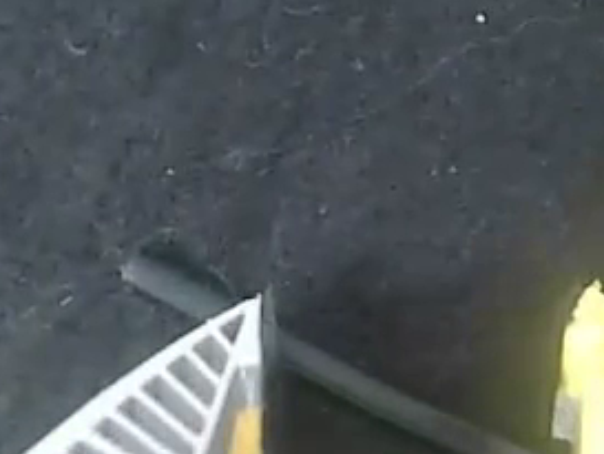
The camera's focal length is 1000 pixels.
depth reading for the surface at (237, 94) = 5.2 inches.
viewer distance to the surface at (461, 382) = 5.3 inches.
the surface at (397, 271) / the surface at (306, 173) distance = 0.7 inches.
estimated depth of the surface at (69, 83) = 5.2 inches.
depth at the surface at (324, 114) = 5.2 inches.
